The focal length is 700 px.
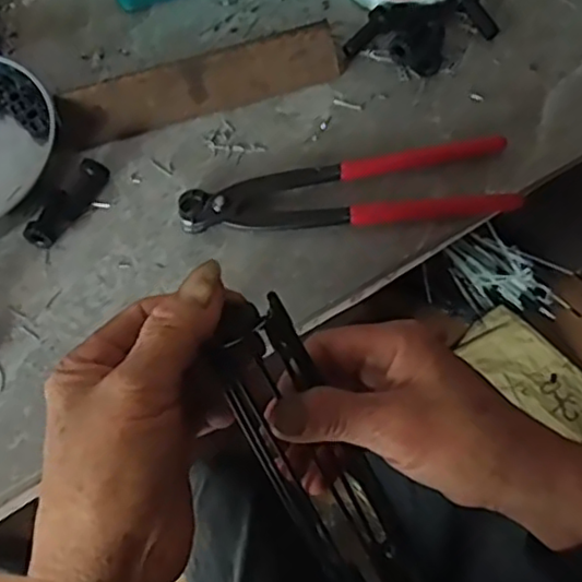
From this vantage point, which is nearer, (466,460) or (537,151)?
(466,460)

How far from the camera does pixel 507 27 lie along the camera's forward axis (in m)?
0.482

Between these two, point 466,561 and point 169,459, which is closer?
point 169,459

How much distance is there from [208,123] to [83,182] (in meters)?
0.089

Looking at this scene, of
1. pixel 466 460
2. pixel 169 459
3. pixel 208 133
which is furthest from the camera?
pixel 208 133

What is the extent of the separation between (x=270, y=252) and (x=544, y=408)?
2.928 feet

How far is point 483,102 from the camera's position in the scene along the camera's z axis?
455 mm

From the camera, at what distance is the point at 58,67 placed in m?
0.491

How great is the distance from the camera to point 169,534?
24.8cm

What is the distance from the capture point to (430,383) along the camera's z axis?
30.4cm

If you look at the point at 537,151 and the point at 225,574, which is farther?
the point at 225,574

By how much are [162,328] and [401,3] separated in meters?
0.323

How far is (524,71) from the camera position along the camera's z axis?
1.515 feet

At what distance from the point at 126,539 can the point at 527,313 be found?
3.563 ft

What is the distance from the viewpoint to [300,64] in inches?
18.21

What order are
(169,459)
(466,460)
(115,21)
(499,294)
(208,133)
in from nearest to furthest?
(169,459) → (466,460) → (208,133) → (115,21) → (499,294)

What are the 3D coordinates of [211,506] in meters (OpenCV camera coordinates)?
(-0.068, 0.184, 0.599)

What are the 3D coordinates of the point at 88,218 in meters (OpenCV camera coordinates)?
(-0.126, -0.045, 0.435)

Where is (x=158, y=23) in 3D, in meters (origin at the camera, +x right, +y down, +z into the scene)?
(-0.095, -0.192, 0.503)

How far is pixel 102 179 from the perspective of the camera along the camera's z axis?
439mm

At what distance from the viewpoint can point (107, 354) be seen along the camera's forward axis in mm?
279

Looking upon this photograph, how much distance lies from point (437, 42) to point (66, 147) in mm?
255

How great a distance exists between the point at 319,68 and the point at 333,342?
0.222 m
